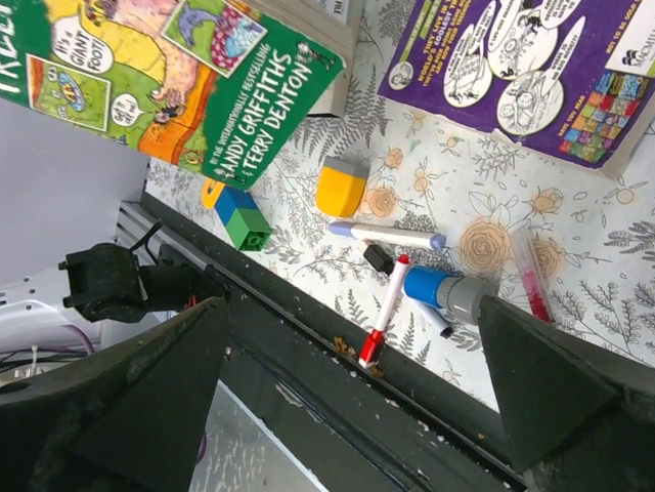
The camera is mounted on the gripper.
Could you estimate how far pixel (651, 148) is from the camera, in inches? 10 in
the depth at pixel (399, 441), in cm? 37 cm
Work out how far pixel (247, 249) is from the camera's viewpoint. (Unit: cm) 51 cm
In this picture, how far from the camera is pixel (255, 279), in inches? 21 in
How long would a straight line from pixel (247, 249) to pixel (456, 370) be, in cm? 28 cm
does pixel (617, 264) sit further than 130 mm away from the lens Yes
